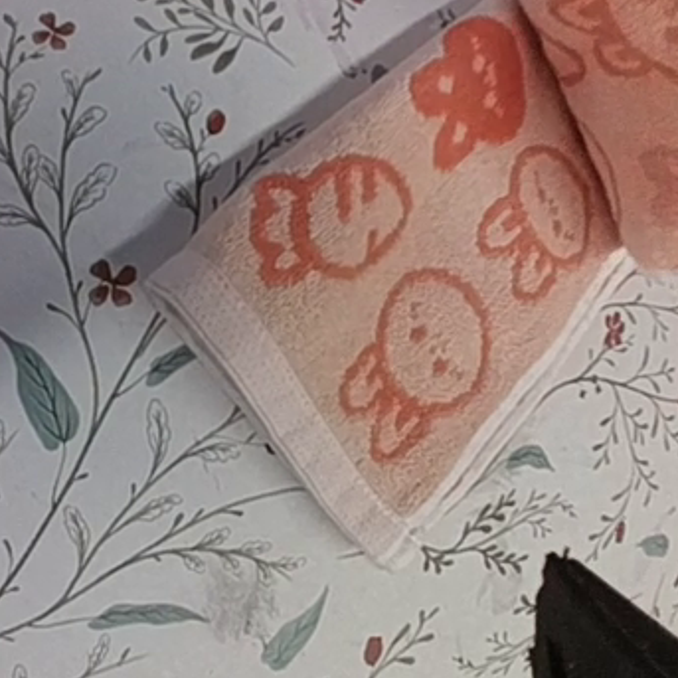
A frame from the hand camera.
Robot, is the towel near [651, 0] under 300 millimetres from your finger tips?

Yes

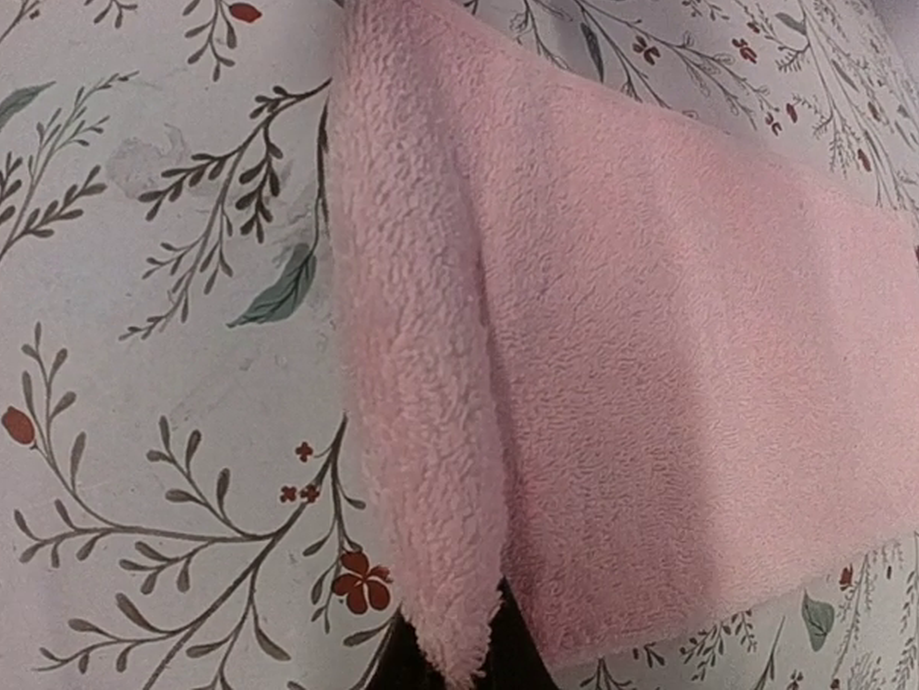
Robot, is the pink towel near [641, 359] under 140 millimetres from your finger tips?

Yes

